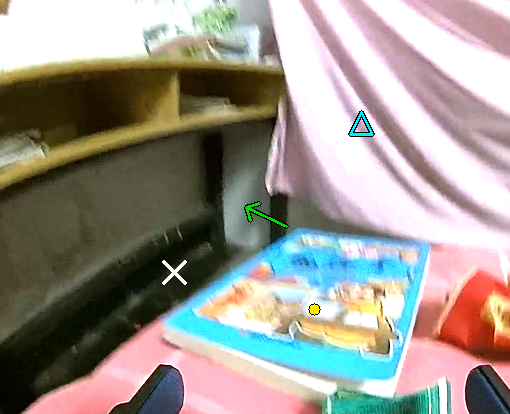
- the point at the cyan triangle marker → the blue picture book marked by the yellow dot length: 33.6 in
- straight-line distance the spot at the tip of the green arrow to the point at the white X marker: 14.6 in
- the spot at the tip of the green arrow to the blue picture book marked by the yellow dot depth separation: 44.8 in
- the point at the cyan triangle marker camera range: 36.9 in
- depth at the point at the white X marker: 47.1 in
